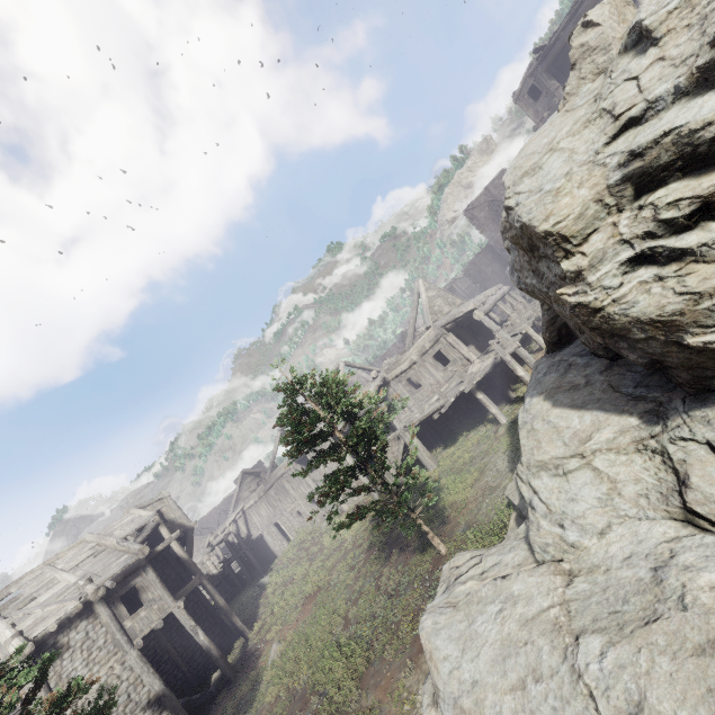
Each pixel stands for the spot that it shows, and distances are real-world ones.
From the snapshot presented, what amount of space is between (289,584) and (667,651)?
23537 millimetres

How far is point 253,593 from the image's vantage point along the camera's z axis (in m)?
26.4

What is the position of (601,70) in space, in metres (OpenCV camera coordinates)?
(3.10, -3.64, 4.58)

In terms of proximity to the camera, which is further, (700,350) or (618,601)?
(618,601)

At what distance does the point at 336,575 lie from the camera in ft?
57.7

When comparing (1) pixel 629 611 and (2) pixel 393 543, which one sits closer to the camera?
(1) pixel 629 611

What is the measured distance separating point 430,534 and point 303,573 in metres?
14.0

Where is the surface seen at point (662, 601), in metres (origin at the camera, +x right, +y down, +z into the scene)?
(3.19, 2.56, 3.75)

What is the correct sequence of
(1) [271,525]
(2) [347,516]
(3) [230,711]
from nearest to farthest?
(2) [347,516] < (3) [230,711] < (1) [271,525]

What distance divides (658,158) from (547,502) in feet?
16.2

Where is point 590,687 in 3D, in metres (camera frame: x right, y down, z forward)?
(2.40, 3.40, 3.70)

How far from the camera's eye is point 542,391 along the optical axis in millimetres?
7019

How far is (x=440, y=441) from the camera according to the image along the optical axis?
2126 cm

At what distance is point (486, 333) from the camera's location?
2306 cm

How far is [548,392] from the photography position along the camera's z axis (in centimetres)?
677

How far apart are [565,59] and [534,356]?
21145 millimetres

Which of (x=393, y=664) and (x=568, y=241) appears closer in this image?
(x=568, y=241)

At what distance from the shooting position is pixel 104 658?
48.6 feet

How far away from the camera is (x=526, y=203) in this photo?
480 cm

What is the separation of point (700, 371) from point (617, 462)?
5.98ft

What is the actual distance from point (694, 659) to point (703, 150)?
15.0ft

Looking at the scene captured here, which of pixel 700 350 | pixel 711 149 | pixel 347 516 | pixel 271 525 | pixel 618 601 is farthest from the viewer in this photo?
pixel 271 525

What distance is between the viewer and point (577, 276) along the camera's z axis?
176 inches
